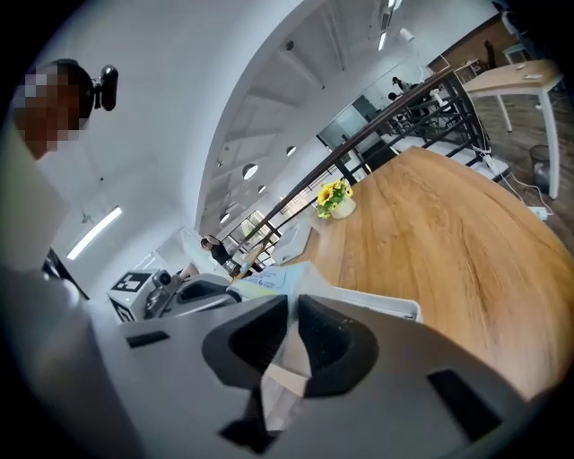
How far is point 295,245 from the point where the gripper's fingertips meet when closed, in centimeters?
55.5

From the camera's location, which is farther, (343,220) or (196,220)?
(196,220)

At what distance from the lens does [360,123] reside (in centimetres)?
437.6

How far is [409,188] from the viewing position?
367 millimetres

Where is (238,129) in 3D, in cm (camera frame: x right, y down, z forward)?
(-162.8, -298.5, 341.1)

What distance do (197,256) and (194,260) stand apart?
0.547 feet

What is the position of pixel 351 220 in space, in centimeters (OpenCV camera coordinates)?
(24.8, -3.3, 53.9)

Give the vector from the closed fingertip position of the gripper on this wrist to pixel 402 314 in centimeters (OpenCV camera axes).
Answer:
(17.0, 7.4, 3.9)

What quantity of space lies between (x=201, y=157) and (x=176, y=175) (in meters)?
1.194

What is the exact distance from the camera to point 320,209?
0.612 m

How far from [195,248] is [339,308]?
3765 mm

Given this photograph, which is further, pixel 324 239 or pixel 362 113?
pixel 362 113

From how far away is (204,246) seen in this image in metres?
2.166

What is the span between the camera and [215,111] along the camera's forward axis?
3.601ft

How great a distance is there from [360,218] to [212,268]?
11.527 feet

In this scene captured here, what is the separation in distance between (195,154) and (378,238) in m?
2.340

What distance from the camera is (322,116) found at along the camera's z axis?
15.379 feet

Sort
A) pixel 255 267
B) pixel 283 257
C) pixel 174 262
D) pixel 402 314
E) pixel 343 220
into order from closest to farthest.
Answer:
pixel 402 314 → pixel 343 220 → pixel 283 257 → pixel 255 267 → pixel 174 262

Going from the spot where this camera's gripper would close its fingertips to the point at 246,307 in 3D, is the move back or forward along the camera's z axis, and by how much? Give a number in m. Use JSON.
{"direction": "back", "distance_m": 0.031}

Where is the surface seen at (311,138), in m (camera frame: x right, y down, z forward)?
(0.923, -4.178, 5.610)

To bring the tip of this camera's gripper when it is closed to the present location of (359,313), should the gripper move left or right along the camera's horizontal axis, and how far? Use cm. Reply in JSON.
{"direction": "right", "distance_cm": 4.8}

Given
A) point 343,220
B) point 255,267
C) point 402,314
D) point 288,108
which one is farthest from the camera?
point 288,108

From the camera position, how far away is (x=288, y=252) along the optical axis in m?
0.683

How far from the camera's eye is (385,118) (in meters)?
0.727

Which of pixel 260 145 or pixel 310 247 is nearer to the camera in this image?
pixel 310 247

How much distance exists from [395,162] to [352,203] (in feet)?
1.176

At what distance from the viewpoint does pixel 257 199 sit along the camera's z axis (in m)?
6.449
